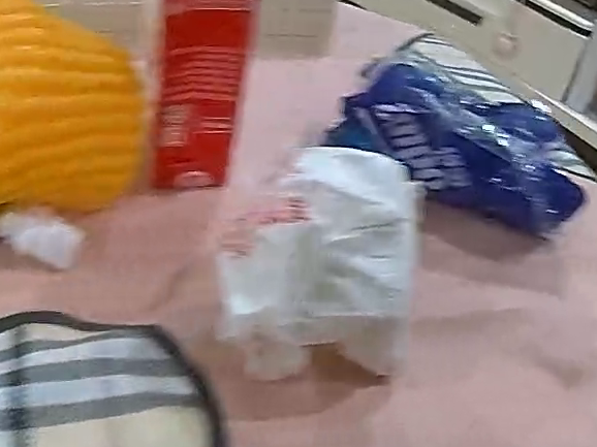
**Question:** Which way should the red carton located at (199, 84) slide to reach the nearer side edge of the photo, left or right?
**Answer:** left

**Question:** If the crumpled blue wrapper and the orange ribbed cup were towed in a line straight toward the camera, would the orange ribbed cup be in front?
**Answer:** yes

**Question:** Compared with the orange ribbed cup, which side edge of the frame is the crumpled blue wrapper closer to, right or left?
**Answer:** right

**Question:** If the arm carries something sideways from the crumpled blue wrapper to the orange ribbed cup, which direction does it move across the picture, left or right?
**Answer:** left

